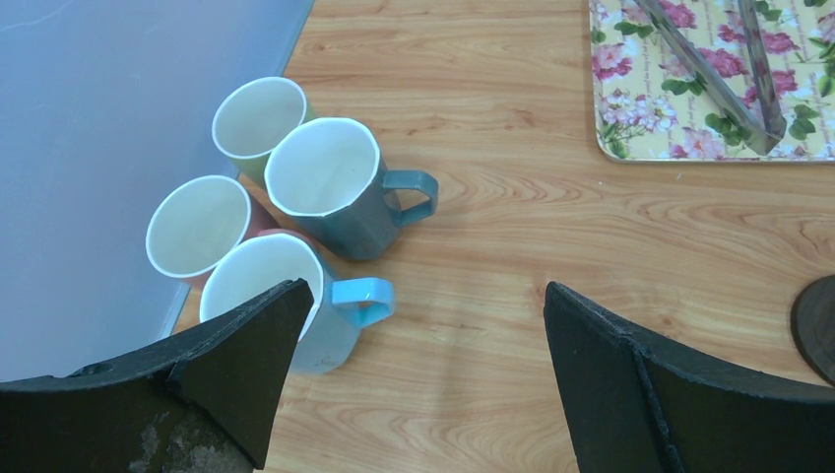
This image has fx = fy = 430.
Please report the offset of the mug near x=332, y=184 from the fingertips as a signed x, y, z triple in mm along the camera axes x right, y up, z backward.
-75, 64, -201
